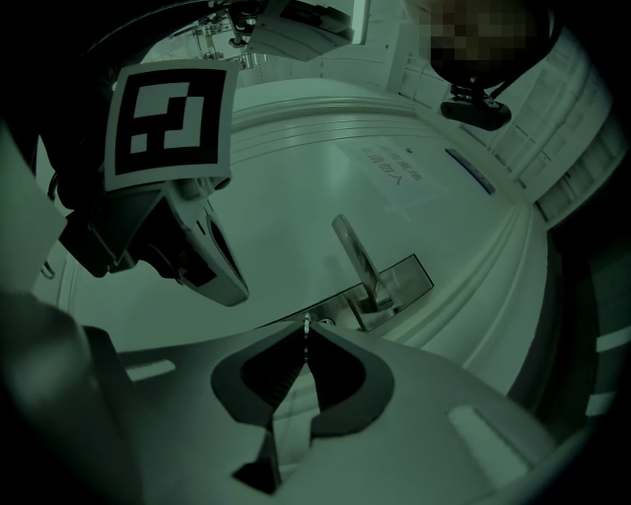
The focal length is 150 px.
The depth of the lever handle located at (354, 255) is 0.181 metres.
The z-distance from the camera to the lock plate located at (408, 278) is 0.224 metres.
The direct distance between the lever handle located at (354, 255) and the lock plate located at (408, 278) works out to 0.124 metres.
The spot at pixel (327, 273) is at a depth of 0.231 metres.
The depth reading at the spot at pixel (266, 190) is 0.317 metres.
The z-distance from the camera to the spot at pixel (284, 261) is 0.240 metres.
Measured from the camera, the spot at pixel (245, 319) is 0.198 metres away.
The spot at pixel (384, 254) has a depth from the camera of 0.246 metres.
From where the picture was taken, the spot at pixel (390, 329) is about 0.182 metres away.
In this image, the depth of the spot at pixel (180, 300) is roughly 0.204 metres.
